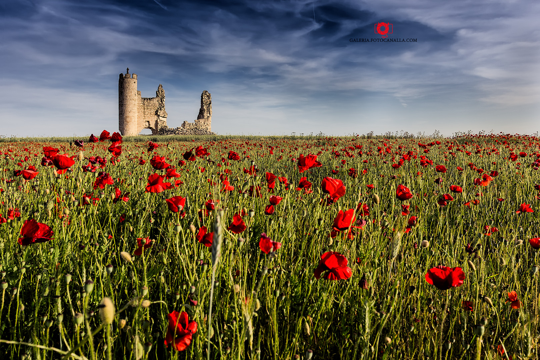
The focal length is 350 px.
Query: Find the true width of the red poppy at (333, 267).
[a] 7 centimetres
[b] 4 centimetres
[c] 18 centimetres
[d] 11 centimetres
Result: a
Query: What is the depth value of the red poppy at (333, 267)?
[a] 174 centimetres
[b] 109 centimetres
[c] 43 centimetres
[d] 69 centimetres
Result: d
